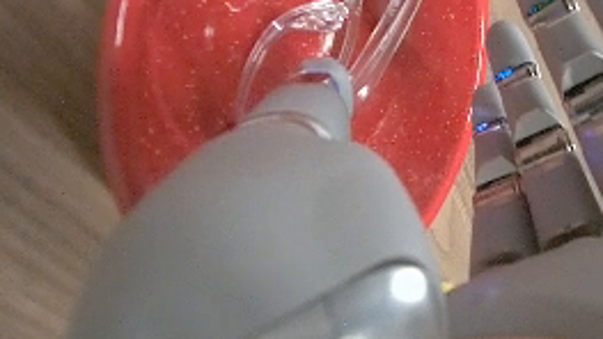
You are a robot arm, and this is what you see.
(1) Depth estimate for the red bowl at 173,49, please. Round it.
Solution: Somewhere near 19 cm.
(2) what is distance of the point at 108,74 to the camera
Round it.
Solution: Its depth is about 13 cm.
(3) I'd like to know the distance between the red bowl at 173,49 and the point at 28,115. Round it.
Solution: Approximately 4 cm.
